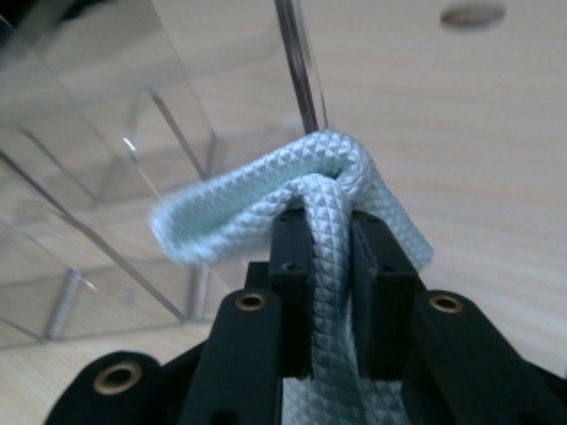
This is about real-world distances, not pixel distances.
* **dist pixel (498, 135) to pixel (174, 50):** 34.6 centimetres
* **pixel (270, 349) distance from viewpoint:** 5.5 centimetres
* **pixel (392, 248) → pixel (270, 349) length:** 3.5 centimetres
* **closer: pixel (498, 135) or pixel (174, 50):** Pixel (498, 135)
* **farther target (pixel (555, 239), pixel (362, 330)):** Pixel (555, 239)
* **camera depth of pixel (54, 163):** 32.7 centimetres
